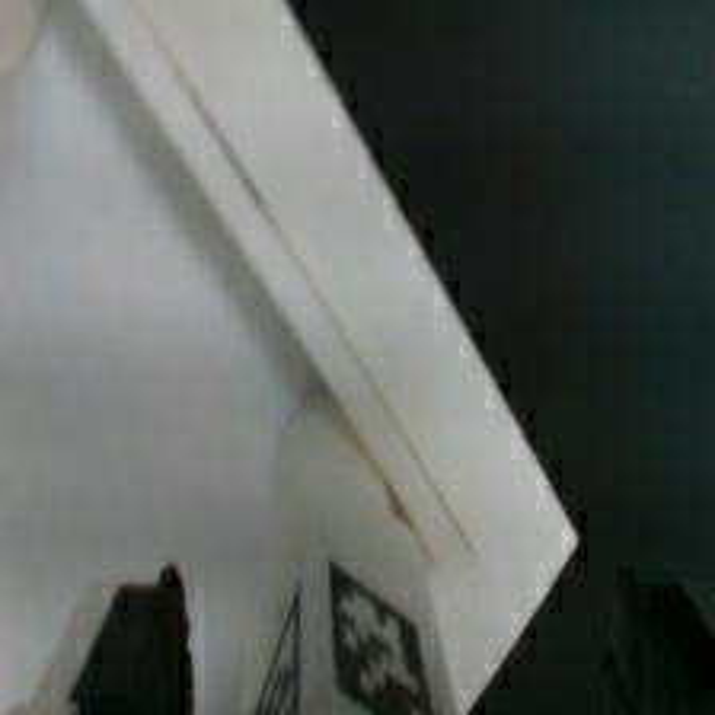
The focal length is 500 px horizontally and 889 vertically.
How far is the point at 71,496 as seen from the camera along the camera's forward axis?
5.61 inches

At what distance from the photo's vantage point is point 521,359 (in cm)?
15.2

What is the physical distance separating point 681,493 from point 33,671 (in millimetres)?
207

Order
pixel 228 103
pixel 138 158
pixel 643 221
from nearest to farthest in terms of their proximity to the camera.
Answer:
pixel 228 103, pixel 138 158, pixel 643 221

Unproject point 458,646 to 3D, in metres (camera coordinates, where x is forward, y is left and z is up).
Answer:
(0.134, -0.025, -0.044)

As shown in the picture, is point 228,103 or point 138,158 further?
point 138,158

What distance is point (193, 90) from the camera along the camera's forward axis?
0.334ft

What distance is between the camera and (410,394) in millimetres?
120

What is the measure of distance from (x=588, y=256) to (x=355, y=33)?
0.251ft

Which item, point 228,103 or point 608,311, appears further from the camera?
point 608,311

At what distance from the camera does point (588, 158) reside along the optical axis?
0.142 meters

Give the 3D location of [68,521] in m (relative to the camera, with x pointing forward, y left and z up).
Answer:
(0.144, 0.084, -0.027)

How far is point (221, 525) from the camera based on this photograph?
150 mm

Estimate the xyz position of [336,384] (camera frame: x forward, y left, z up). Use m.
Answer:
(0.118, 0.006, -0.004)

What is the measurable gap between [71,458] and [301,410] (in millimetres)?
64

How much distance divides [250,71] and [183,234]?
0.134 ft

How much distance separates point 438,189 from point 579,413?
0.061 metres

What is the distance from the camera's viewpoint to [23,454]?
0.139 m

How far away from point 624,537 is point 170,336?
0.147 metres

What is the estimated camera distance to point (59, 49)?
0.120 meters

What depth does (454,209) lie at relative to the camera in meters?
0.141

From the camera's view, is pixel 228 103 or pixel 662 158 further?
pixel 662 158

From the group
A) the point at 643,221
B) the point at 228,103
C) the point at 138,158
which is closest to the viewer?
the point at 228,103
